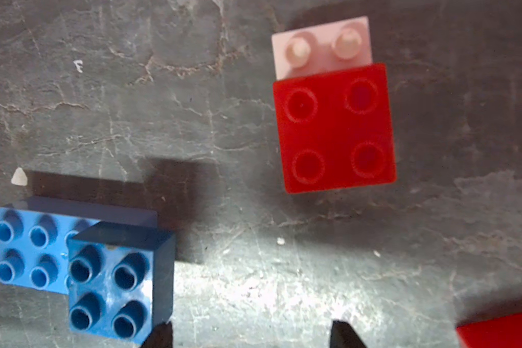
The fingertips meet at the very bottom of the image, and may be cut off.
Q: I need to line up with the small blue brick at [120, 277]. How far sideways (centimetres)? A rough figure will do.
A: left by 4
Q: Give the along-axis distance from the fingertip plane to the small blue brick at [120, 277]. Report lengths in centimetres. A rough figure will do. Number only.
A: 2
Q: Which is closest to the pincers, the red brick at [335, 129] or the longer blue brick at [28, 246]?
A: red brick
